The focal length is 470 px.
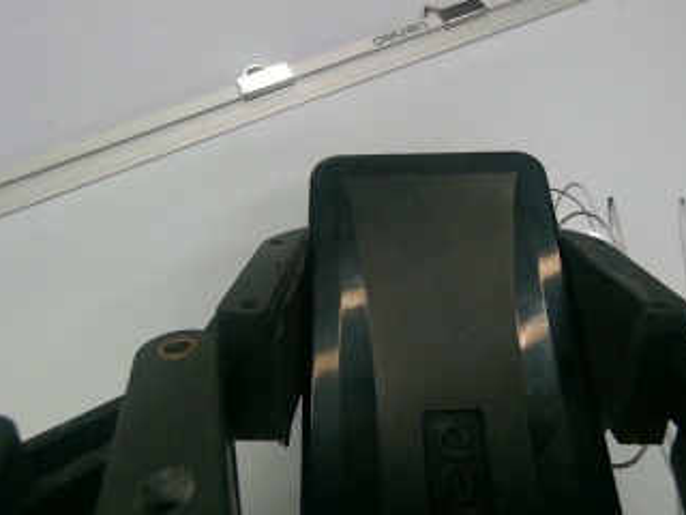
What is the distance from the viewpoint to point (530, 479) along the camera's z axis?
0.218 ft

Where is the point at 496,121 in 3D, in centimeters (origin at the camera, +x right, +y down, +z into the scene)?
(5.2, -4.6, 15.5)

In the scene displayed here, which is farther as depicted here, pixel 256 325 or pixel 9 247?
pixel 9 247

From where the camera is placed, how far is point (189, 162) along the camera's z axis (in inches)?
6.12

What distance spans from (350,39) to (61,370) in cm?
15.1

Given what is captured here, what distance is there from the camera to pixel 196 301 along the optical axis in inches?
5.41

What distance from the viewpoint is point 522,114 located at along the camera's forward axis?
0.509 feet

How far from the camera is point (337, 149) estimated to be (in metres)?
0.154

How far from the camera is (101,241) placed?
14.7cm

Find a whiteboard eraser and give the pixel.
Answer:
(431, 322)

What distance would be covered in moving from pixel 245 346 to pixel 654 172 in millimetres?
143

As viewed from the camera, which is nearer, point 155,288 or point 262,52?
point 155,288

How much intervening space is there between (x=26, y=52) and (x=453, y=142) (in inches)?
6.80

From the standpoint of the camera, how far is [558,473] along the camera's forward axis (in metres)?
0.067

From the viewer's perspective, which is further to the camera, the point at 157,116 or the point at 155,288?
the point at 157,116

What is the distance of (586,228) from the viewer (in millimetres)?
137

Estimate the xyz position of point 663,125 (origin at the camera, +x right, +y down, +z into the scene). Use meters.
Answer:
(0.110, -0.045, 0.150)

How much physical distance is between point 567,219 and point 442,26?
0.283ft
